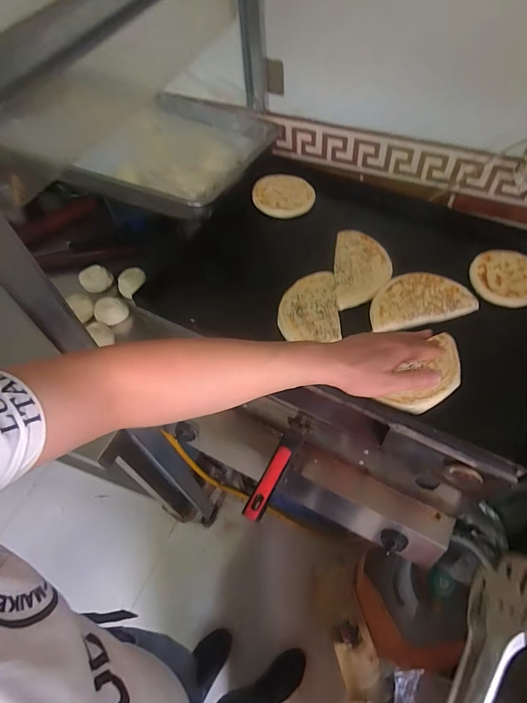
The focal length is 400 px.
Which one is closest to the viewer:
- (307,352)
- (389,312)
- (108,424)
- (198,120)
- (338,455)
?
(108,424)

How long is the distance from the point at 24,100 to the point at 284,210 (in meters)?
0.66

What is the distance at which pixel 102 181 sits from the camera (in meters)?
0.79

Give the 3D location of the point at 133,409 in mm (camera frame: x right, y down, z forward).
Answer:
(-132, 68, 423)

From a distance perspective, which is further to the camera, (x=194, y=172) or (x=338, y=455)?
(x=194, y=172)

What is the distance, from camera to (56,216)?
3.819 feet

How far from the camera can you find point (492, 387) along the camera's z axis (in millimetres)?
786

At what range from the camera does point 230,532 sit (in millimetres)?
1479

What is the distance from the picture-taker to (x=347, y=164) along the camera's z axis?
96.7cm

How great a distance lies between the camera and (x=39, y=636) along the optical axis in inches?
9.82

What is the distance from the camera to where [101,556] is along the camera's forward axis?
1.44 metres

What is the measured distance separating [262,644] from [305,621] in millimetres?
158

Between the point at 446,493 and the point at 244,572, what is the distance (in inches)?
39.91

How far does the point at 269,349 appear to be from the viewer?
1.505ft

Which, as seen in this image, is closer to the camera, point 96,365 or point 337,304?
point 96,365

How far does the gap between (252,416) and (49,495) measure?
3.784 ft

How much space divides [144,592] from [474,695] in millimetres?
1368

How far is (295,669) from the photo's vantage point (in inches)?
46.20

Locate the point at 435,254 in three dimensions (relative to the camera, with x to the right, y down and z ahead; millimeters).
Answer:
(398, -207, 889)

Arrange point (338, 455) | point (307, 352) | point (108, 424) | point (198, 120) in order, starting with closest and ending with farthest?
point (108, 424) < point (307, 352) < point (338, 455) < point (198, 120)

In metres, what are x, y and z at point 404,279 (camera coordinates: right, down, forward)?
(0.258, -0.118, 0.700)

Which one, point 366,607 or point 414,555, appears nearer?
point 414,555

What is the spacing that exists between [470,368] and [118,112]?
101.0cm
